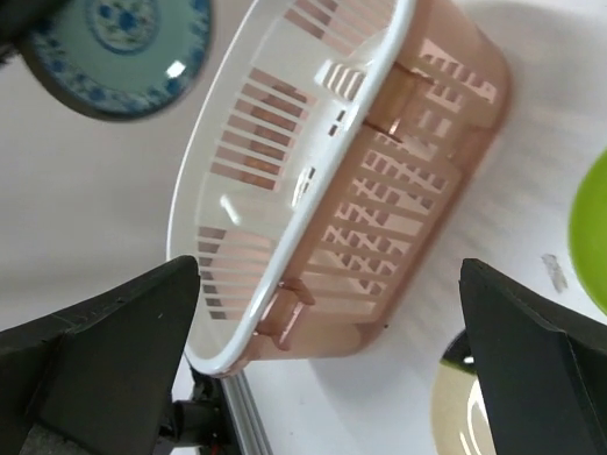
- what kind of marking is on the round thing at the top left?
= a blue decorative pattern
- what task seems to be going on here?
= dishes seem to be getting moved to or from a plastic basket.
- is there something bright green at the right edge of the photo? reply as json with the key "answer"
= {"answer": "yes"}
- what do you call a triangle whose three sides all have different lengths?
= it's called a scalene triangle.
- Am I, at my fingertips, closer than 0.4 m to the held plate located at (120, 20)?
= yes
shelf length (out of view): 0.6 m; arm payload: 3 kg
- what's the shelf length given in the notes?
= 0.6 m
